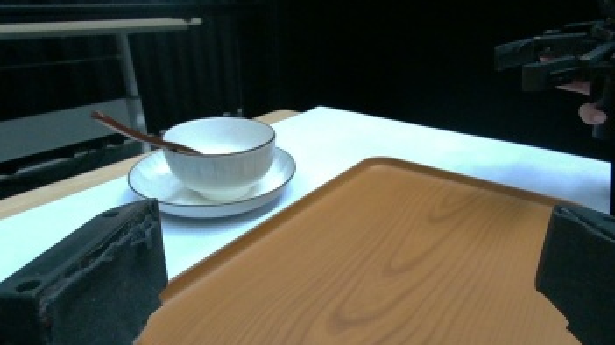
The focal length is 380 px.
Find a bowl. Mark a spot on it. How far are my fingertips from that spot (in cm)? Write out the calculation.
Where the fingertips would meet: pixel (349, 223), depth ≈ 11.2 cm
Bowl: pixel (221, 172), depth ≈ 35.7 cm
Ahead = object depth − fingertip depth = 35.7 − 11.2 = 24.5 cm
Right of the fingertips ≈ -9.7 cm
Down from the fingertips ≈ -3.3 cm
Distance = √(ahead² + right² + down²) = √(24.5² + (-9.7)² + (-3.3)²) = 26.6 cm
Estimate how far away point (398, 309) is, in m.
0.271
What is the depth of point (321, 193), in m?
0.419
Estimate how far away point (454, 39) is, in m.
1.218
